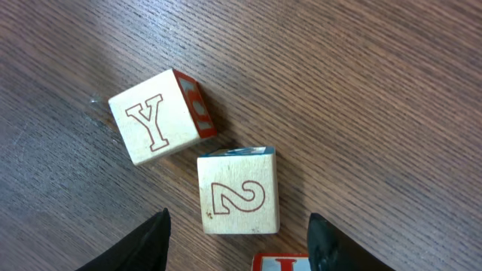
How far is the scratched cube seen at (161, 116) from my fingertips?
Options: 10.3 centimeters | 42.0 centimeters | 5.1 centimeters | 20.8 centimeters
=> 5.1 centimeters
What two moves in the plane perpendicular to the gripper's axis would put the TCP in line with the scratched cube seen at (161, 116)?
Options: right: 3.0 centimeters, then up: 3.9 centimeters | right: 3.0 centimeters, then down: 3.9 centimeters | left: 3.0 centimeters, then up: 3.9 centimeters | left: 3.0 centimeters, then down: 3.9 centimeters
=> left: 3.0 centimeters, then up: 3.9 centimeters
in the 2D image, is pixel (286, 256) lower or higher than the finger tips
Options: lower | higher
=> lower
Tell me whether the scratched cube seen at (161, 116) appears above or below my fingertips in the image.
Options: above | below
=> above
